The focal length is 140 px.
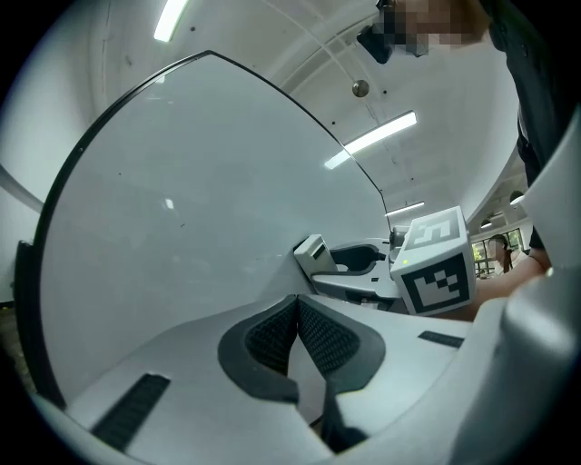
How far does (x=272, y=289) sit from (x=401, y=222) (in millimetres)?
6009

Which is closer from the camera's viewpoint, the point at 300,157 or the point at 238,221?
the point at 238,221

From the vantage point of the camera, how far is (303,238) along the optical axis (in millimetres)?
252

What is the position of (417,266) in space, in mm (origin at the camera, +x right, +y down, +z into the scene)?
(98, 29, 83)

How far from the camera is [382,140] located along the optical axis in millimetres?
2325

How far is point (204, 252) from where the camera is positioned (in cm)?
13.9

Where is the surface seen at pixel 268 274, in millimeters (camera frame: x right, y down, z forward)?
(-34, 63, 187)

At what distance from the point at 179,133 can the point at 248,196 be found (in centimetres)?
14.0

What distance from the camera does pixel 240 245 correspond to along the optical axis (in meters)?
0.170

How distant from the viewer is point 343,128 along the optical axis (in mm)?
2186

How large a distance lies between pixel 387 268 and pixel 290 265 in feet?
0.455

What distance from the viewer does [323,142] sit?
443mm

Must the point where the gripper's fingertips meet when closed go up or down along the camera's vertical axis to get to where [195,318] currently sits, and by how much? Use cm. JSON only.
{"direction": "down", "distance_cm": 4.1}

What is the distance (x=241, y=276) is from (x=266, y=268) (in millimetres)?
38

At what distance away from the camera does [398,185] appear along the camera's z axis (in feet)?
11.961

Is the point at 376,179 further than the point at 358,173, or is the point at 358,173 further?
the point at 376,179

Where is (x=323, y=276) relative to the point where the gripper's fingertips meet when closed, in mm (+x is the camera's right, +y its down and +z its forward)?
(36, 12, 75)

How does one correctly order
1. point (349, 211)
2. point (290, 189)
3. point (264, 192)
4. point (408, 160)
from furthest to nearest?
point (408, 160)
point (349, 211)
point (290, 189)
point (264, 192)

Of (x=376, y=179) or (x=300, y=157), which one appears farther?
(x=376, y=179)

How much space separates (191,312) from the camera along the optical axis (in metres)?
0.112

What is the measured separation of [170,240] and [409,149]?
4148 millimetres

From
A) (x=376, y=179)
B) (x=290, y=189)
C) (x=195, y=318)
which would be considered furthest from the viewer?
(x=376, y=179)

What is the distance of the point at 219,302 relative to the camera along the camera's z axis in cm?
13.5

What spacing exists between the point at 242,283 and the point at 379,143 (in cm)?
360.6

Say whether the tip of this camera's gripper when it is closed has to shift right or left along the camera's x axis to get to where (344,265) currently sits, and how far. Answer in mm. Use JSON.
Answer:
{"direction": "right", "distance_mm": 93}

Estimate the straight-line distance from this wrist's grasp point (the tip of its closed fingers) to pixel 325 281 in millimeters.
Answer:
77

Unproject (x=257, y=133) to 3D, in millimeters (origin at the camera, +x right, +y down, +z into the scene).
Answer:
(-70, -196, 237)
